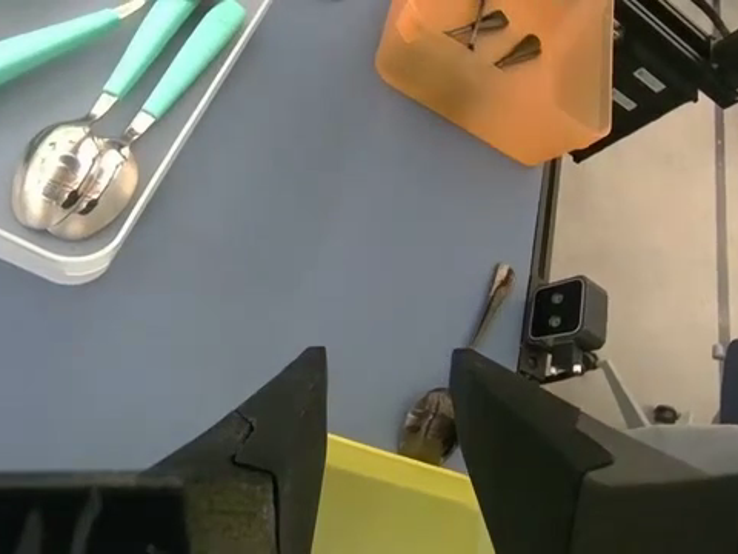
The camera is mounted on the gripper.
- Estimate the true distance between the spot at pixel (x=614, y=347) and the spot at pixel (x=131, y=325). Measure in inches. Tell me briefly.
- 68.4 inches
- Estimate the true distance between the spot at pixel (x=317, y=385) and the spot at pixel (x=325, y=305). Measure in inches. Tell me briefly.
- 8.8 inches
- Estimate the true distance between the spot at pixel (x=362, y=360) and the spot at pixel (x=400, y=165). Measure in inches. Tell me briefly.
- 5.8 inches
